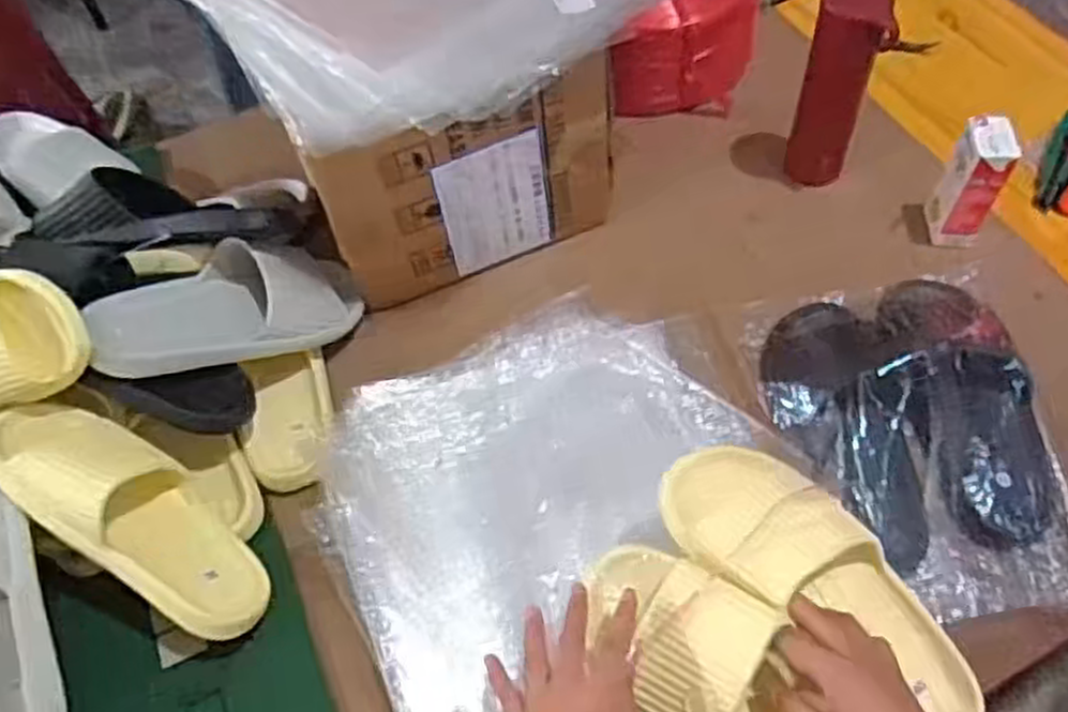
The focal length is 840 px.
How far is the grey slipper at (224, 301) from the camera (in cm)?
76.7
